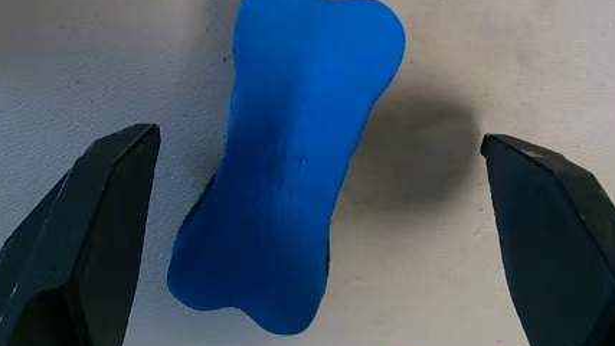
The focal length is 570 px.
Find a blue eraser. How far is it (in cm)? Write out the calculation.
Location: (317, 59)
Opposite edges: (236, 307), (331, 0)
Size in the image = √((331 − 236)² + (307 − 0)²) = 321 px
True size ≈ 6.9 cm
Distance = focal length × true size / size in the image = 570 × 6.9 / 321 = 12.3 cm
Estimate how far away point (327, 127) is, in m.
0.116
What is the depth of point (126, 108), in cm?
14.1
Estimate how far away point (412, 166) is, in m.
0.143
